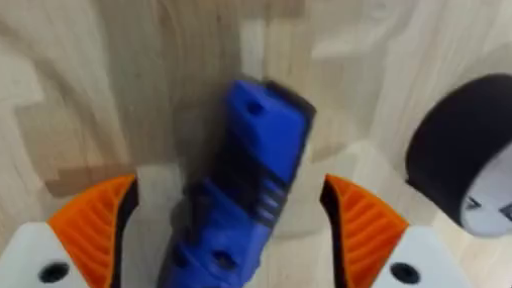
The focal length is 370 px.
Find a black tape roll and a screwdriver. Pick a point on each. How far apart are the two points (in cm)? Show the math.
Black tape roll: pixel (478, 151), depth ≈ 19.0 cm
Screwdriver: pixel (235, 191), depth ≈ 17.9 cm
Gap in the image plane ≈ 12.7 cm
Depth gap = 19.0 - 17.9 = 1.1 cm
Straight-line distance = sqrt(gap in the image plane^2 + depth gap^2) = sqrt(12.7^2 + 1.1^2) = 12.7 cm
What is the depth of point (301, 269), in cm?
28.0
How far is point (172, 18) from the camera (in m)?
0.157
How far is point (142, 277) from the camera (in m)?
0.242
